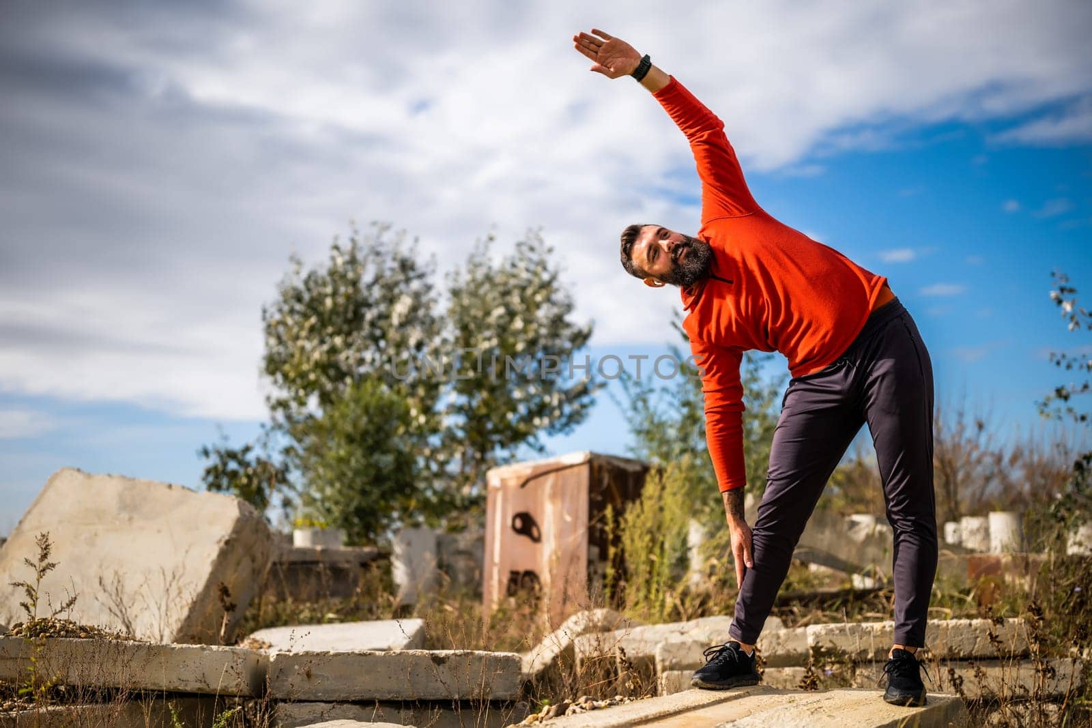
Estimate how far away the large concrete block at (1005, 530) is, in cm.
728.5
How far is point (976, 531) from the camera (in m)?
7.879
